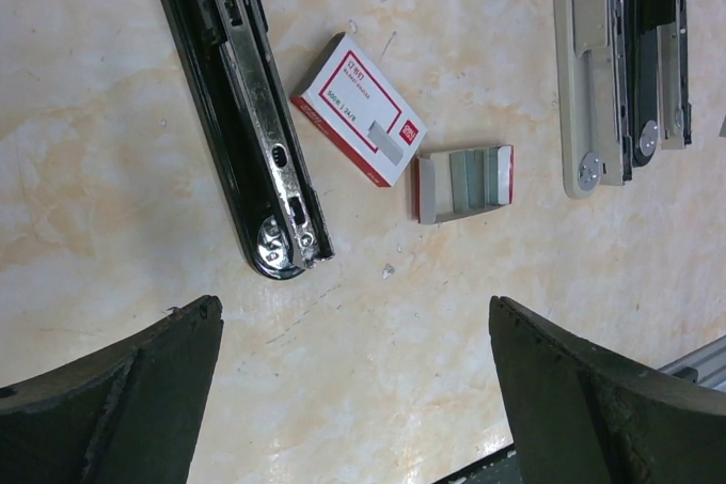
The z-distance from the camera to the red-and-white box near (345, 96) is 21.4 centimeters.
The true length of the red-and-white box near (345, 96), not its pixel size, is 6.9 centimeters.
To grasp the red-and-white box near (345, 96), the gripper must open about 4.1 centimeters.
